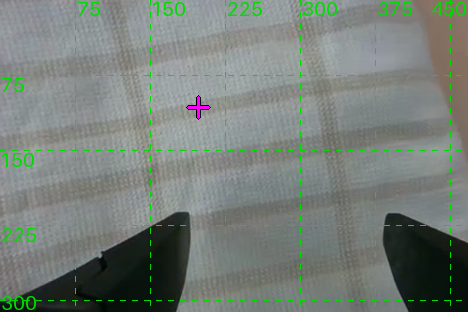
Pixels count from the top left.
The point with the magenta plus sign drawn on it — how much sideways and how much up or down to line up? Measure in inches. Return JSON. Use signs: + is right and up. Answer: {"right_in": -1.2, "up_in": 1.3}
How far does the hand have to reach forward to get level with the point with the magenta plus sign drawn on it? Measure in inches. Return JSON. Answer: {"value_in": 0.9}
